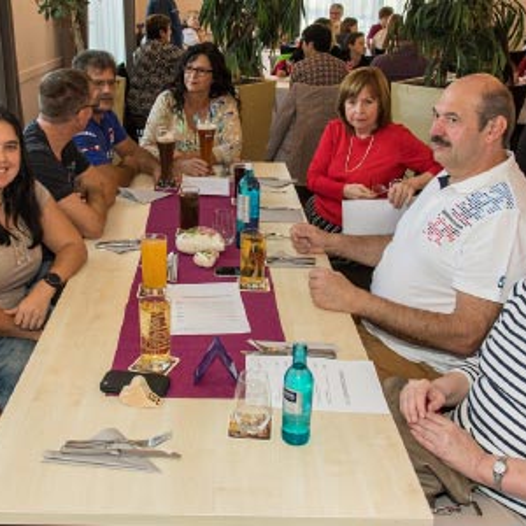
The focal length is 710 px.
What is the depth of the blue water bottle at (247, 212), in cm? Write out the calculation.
Opposite edges: (250, 168), (239, 245)
Real span ≈ 27.3 cm
Span in pixels = √((250 - 239)² + (245 - 168)²) = 78 px
Depth = focal length × real span / span in pixels = 710 × 27.3 / 78 = 248.5 cm
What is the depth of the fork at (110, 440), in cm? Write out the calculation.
Opposite edges: (65, 443), (169, 439)
Real span ≈ 19.8 cm
Span in pixels = √((169 - 65)² + (443 - 439)²) = 104 px
Depth = focal length × real span / span in pixels = 710 × 19.8 / 104 = 135.2 cm
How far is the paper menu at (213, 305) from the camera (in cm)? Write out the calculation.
Opposite edges: (170, 313), (245, 310)
Real span ≈ 20.6 cm
Span in pixels = √((245 - 170)² + (313 - 310)²) = 75 px
Depth = focal length × real span / span in pixels = 710 × 20.6 / 75 = 195.0 cm
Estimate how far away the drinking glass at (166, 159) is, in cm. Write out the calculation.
Opposite edges: (166, 130), (166, 189)
Real span ≈ 27.1 cm
Span in pixels = 189 - 130 = 59 px
Depth = focal length × real span / span in pixels = 710 × 27.1 / 59 = 326.1 cm
